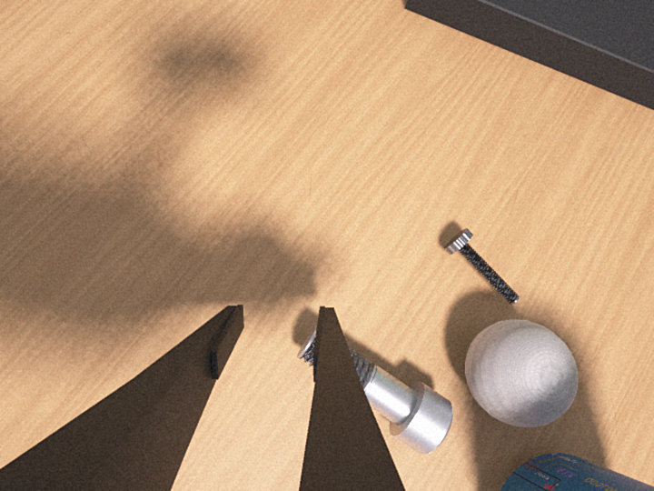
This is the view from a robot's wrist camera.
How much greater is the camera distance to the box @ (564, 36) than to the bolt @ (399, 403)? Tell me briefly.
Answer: Approximately 1.8 inches.
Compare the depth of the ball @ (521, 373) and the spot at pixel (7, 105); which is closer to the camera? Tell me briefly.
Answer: the ball @ (521, 373)
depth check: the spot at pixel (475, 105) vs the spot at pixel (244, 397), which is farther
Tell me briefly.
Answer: The more distant is the spot at pixel (475, 105).
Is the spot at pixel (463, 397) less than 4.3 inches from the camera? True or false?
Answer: False
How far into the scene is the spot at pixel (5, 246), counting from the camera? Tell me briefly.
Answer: Roughly 7.1 inches.
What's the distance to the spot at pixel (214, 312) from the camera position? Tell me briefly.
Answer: Approximately 7.4 inches.
